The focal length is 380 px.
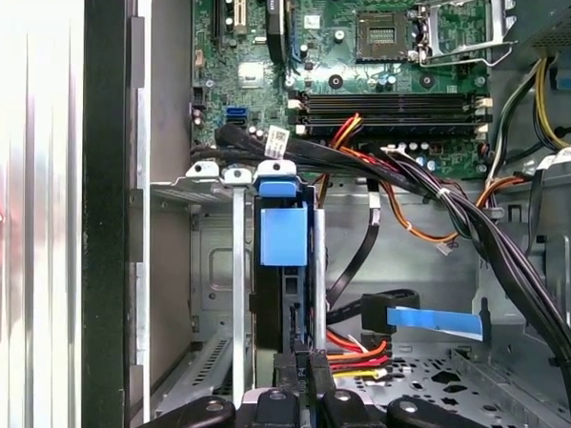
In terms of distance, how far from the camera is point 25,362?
0.330m

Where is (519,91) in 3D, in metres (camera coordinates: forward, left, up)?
(0.304, -0.186, 0.097)

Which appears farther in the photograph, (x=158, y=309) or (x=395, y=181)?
(x=395, y=181)

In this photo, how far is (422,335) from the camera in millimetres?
325

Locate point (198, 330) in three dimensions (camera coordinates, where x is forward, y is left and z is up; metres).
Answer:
(0.321, 0.074, -0.100)

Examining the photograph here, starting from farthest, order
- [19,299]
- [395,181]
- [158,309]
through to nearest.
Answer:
[19,299] > [395,181] > [158,309]

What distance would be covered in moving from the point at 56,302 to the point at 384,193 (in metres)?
0.305

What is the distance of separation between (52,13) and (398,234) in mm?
369

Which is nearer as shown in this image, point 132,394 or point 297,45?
point 132,394

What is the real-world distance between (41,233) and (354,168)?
28.1 centimetres

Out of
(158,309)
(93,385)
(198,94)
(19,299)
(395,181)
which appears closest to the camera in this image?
(93,385)

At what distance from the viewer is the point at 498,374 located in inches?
11.13

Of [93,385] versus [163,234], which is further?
[163,234]

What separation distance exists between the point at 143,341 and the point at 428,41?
0.996ft

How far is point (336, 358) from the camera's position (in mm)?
170

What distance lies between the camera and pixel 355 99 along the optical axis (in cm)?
30.9

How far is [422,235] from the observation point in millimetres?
307

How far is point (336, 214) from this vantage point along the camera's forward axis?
328 millimetres

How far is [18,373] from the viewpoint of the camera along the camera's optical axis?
0.330 metres

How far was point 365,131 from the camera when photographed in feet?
0.965

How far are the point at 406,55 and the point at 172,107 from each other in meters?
0.193

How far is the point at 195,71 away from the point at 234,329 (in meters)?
0.230

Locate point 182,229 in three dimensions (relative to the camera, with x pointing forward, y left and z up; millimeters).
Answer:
(299, 82, -12)
